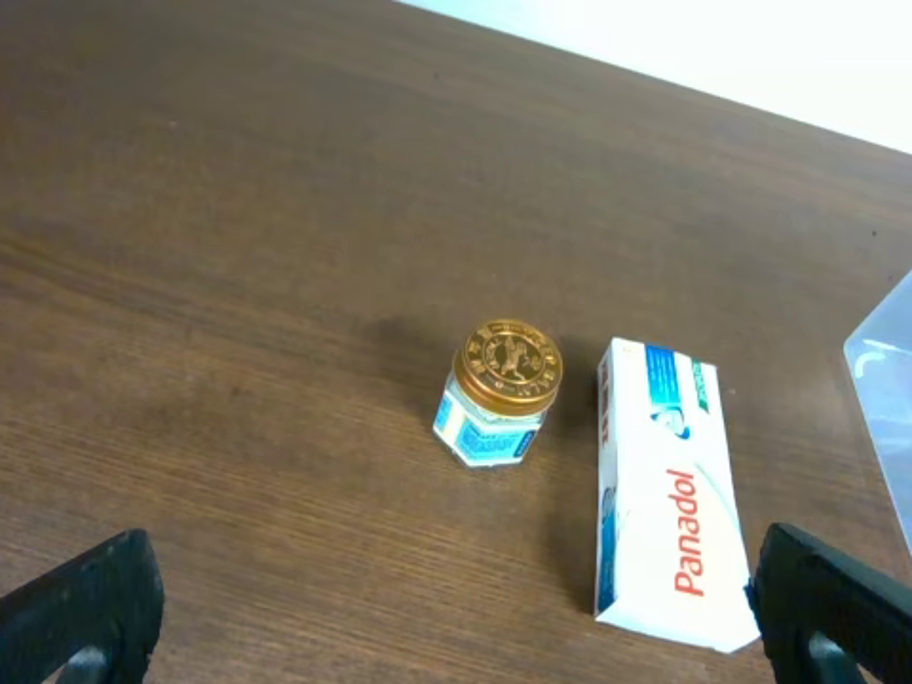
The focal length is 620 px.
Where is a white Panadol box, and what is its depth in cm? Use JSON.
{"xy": [671, 544], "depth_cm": 21.7}
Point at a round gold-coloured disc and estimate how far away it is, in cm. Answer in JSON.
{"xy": [506, 361], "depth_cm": 22.4}
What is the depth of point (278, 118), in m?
0.391
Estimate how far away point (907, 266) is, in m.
0.431
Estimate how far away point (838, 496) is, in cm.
28.3
